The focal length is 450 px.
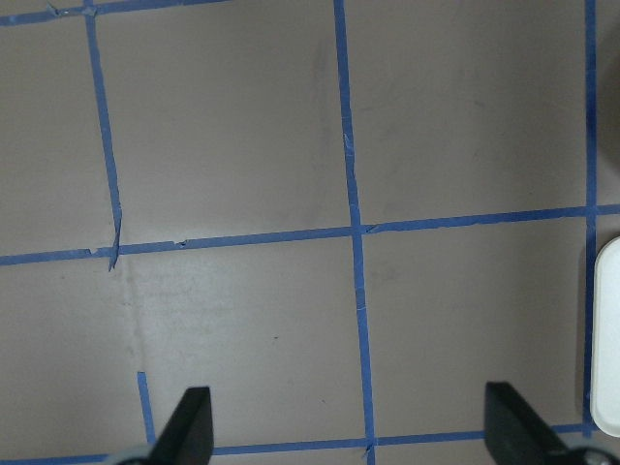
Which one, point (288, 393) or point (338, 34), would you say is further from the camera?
point (288, 393)

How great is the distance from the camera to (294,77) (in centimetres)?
44.1

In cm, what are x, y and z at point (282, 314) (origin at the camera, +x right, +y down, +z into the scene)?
(-3.6, 9.1, 48.0)

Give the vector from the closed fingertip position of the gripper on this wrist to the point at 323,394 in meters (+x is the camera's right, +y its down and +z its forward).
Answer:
(-0.003, 0.122, 0.334)

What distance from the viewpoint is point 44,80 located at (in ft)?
1.468

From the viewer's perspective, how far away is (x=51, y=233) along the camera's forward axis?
47.2 centimetres

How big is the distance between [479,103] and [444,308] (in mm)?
212

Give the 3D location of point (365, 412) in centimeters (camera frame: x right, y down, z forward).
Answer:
(5.5, 20.2, 49.5)

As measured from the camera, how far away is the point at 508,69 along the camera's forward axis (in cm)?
43.5

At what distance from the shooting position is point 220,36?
437 mm

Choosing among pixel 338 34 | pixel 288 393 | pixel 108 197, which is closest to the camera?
pixel 338 34

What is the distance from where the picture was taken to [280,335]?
1.587 feet

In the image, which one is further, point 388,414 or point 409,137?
point 388,414

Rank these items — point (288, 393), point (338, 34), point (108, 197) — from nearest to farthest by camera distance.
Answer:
point (338, 34) → point (108, 197) → point (288, 393)

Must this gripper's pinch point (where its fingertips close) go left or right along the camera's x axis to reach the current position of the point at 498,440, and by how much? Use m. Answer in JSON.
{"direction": "right", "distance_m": 0.044}

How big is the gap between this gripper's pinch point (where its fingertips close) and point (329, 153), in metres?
0.323

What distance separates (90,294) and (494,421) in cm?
45.5

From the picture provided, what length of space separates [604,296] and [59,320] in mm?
582

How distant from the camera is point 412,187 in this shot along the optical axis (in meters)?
0.455

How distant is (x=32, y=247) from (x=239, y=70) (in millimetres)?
289

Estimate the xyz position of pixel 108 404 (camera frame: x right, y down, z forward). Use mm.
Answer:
(-234, 197, 502)

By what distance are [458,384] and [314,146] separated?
299 mm

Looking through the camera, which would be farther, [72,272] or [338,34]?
[72,272]

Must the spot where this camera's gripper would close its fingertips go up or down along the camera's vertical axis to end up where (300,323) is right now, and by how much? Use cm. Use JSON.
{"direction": "down", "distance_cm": 4.1}

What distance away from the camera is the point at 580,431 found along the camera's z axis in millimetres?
493

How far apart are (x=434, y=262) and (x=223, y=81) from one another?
282mm

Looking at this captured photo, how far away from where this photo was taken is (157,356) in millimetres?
491
